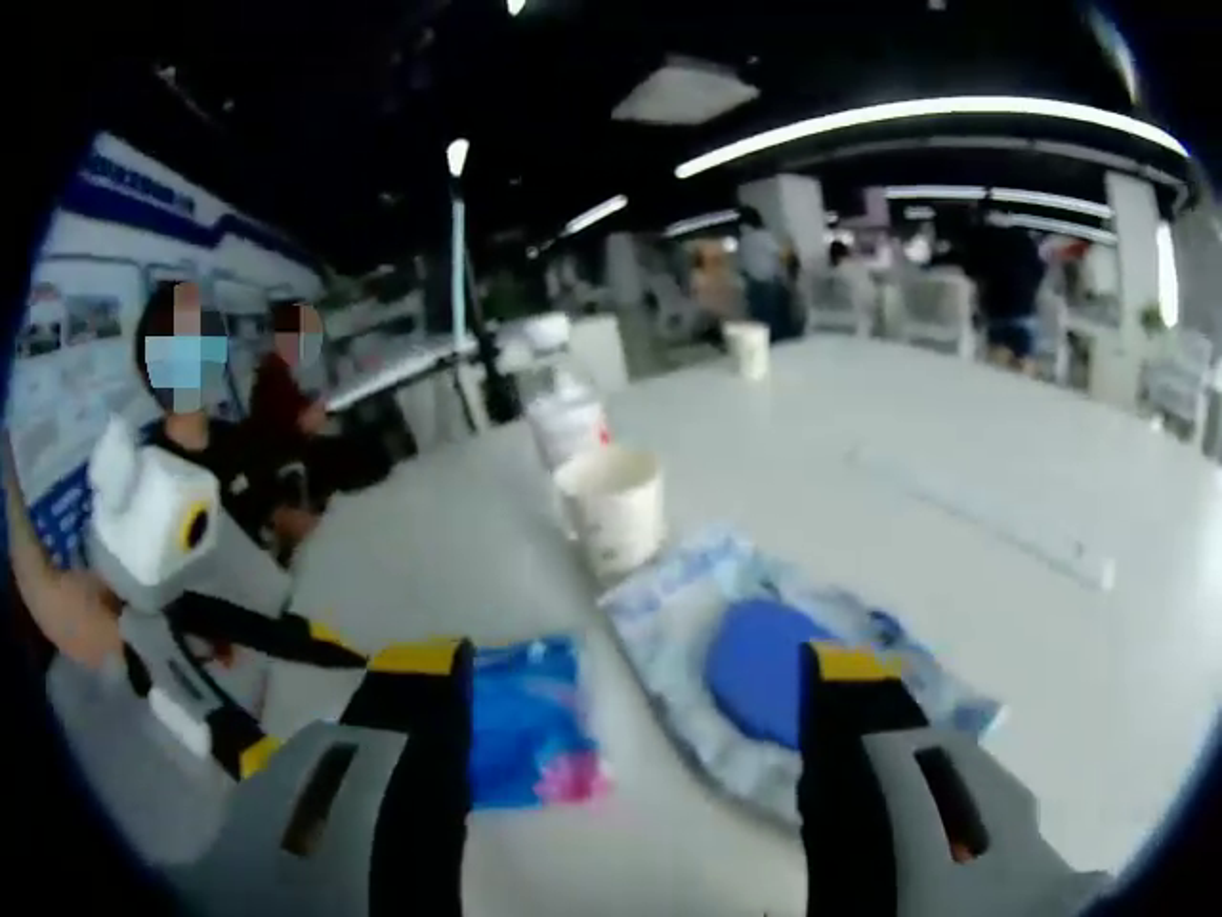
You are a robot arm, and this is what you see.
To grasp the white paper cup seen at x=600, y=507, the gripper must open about 0.058 meters.
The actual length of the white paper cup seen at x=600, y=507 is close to 0.086 meters.
